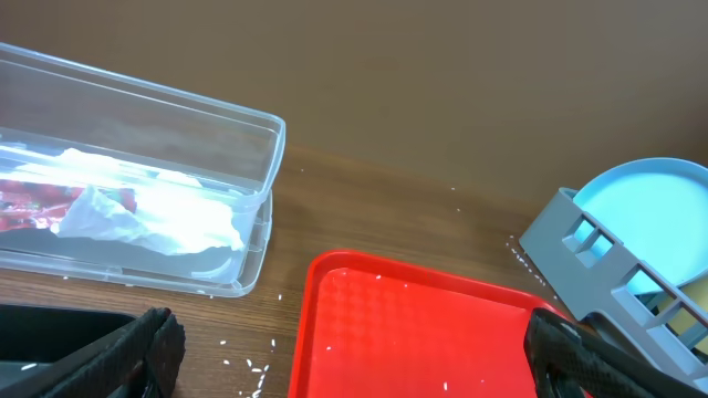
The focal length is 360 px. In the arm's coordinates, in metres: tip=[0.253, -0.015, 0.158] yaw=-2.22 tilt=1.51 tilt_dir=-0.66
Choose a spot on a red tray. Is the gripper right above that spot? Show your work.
Red tray: pixel (414, 330)
Where the gripper would land: below the picture
Gap right in the picture ≈ 0.112 m
Gap up in the picture ≈ 0.167 m
Picture right, in the arm's axes = (cos(yaw), sin(yaw)) = (cos(-2.22), sin(-2.22)) = (-0.605, -0.797)
Picture up, in the arm's axes = (-sin(yaw), cos(yaw)) = (0.797, -0.605)
Move = gap right × picture right + gap up × picture up = 0.112 × (-0.605, -0.797) + 0.167 × (0.797, -0.605) = (0.065, -0.190) m
Target = tip + move = (0.253, -0.015) + (0.065, -0.190) = (0.318, -0.205) m
Distance to move = √(0.065² + (-0.190)²) = 0.201 m
Lined up (within 0.02 m)? 0.201 ≥ 0.02, so no
